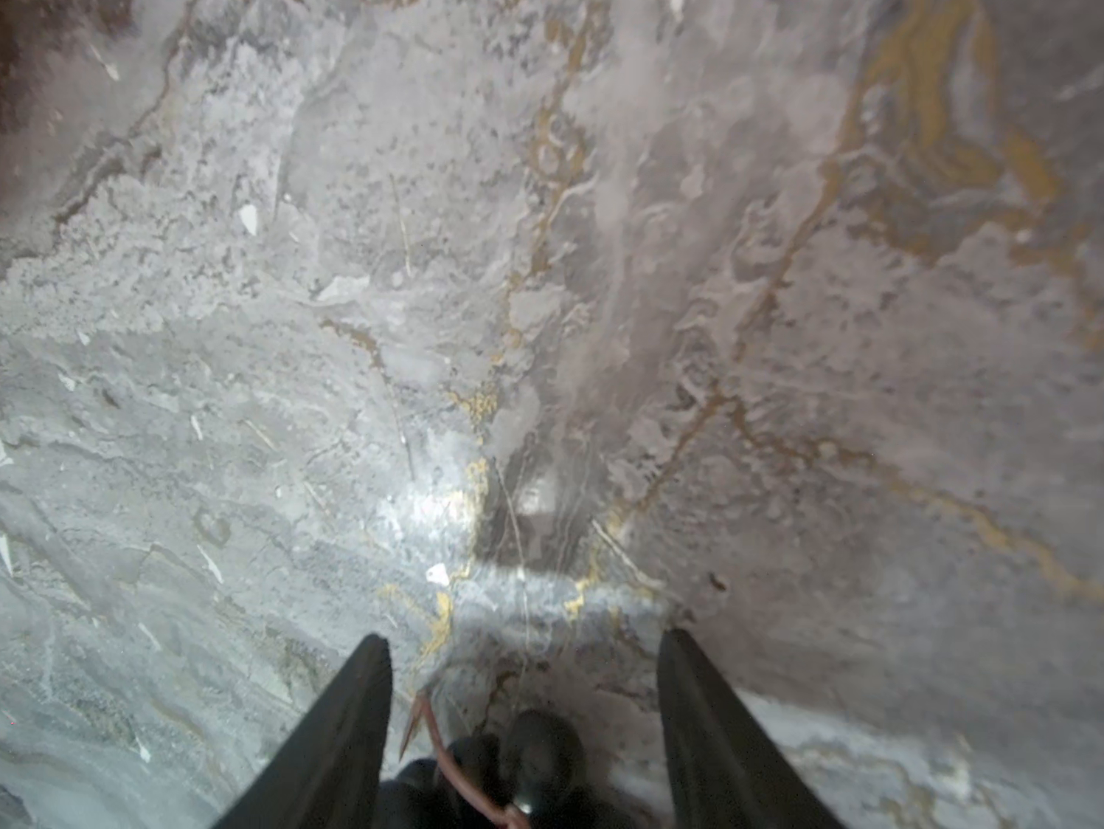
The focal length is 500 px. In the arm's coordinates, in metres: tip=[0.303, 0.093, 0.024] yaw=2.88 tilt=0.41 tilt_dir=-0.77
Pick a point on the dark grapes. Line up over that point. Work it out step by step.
Dark grapes: pixel (540, 745)
Spot straight below the gripper: (554, 607)
Error right in the image ≈ 0.003 m
Error up in the image ≈ -0.017 m
Image right, in the arm's axes = (cos(yaw), sin(yaw)) = (cos(2.88), sin(2.88)) = (-0.966, 0.259)
Image up, in the arm's axes = (-sin(yaw), cos(yaw)) = (-0.259, -0.966)
Move = error right × image right + error up × image up = 0.003 × (-0.966, 0.259) + (-0.017) × (-0.259, -0.966) = (0.002, 0.017) m
New position = tip + move = (0.303, 0.093) + (0.002, 0.017) = (0.305, 0.110) m
Distance to move = √(0.002² + 0.017²) = 0.017 m
Already lined up (within 0.02 m)? 0.017 < 0.02, so yes
